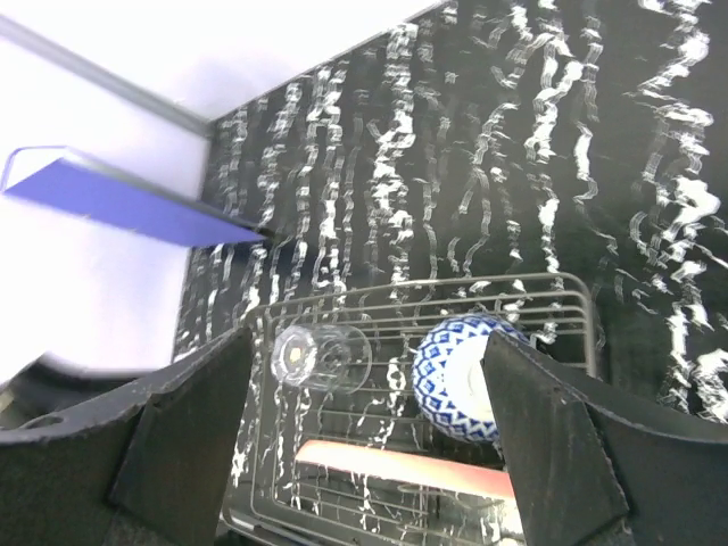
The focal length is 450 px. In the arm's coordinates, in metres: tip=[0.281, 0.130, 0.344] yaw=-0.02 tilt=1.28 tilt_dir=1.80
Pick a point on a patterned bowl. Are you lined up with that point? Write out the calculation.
Patterned bowl: pixel (451, 393)
Going straight down, the gripper lands at: (600, 388)
Gap right in the picture: about -0.088 m
Gap up in the picture: about -0.005 m
Picture right, in the arm's axes = (cos(yaw), sin(yaw)) = (cos(-0.02), sin(-0.02)) = (1.000, -0.020)
Picture up, in the arm's axes = (-sin(yaw), cos(yaw)) = (0.020, 1.000)
Move = gap right * picture right + gap up * picture up = -0.088 * (1.000, -0.020) + (-0.005) * (0.020, 1.000) = (-0.088, -0.003) m
Goal = tip + move = (0.281, 0.130) + (-0.088, -0.003) = (0.193, 0.127) m
Length of the move = sqrt((-0.088)^2 + (-0.003)^2) = 0.088 m
Lined up (within 0.02 m)? 0.088 >= 0.02, so no
